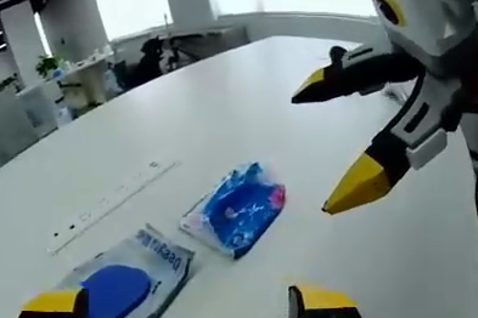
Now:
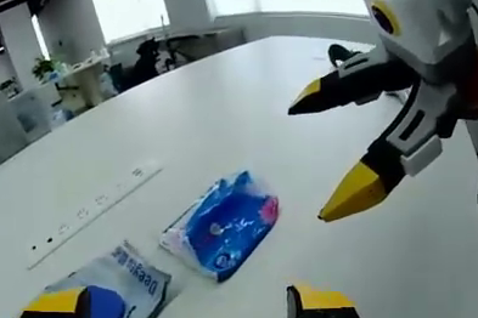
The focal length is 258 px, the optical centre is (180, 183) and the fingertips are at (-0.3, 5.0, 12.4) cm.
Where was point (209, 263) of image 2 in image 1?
[227, 242]
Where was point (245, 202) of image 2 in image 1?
[255, 190]
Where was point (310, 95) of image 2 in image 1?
[314, 84]
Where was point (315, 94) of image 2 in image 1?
[319, 82]
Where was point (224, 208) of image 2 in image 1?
[237, 195]
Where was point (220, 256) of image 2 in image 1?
[236, 236]
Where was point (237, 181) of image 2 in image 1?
[249, 171]
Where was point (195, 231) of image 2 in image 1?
[214, 213]
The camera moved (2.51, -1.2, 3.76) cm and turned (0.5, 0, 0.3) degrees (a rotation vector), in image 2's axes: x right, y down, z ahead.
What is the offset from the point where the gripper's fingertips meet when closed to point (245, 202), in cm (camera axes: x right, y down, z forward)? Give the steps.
Same point in image 1: (255, 190)
Lens distortion: too large to triangulate
Estimated depth ≈ 32.6 cm
Right of the camera = (x - centre x) * depth / focal length = (245 - 180) * 32.6 / 258 = 8.2 cm
Down from the camera = (y - centre y) * depth / focal length = (202 - 183) * 32.6 / 258 = 2.4 cm
From the fingertips = (right, down, depth) - fingertips = (8.2, 2.4, 32.6) - (-0.3, 5.0, 12.4) = (8.5, -2.6, 20.2) cm
Between the fingers? no
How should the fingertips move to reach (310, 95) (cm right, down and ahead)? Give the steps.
Same point in image 1: (314, 84)
Lens distortion: too large to triangulate
Estimated depth ≈ 21.3 cm
Right of the camera ≈ 12.4 cm
Down from the camera ≈ -8.4 cm
From the fingertips = (right, down, depth) - fingertips = (12.4, -8.4, 21.3) - (-0.3, 5.0, 12.4) = (12.7, -13.4, 8.9) cm
Between the fingers? no
